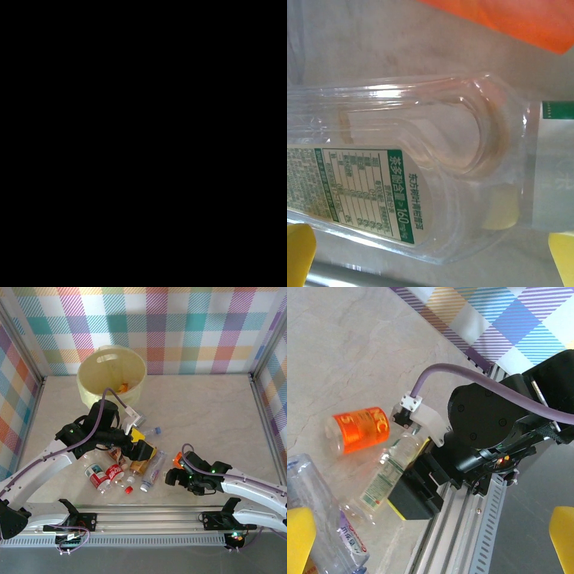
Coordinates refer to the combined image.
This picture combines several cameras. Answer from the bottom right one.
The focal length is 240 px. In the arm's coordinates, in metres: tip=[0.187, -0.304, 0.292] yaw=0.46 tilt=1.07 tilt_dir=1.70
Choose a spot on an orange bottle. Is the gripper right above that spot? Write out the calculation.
Orange bottle: at (358, 430)
Spot straight below the gripper: (329, 549)
Error right in the image: about 0.008 m
Error up in the image: about 0.147 m
Image right, in the arm's axes = (cos(yaw), sin(yaw)) = (cos(0.46), sin(0.46)) = (0.896, 0.444)
Image up, in the arm's axes = (-sin(yaw), cos(yaw)) = (-0.444, 0.896)
Move = error right * image right + error up * image up = 0.008 * (0.896, 0.444) + 0.147 * (-0.444, 0.896) = (-0.058, 0.135) m
Goal = tip + move = (0.187, -0.304) + (-0.058, 0.135) = (0.129, -0.169) m
Length of the move = sqrt((-0.058)^2 + 0.135^2) = 0.147 m
Lined up (within 0.02 m)? 0.147 >= 0.02, so no
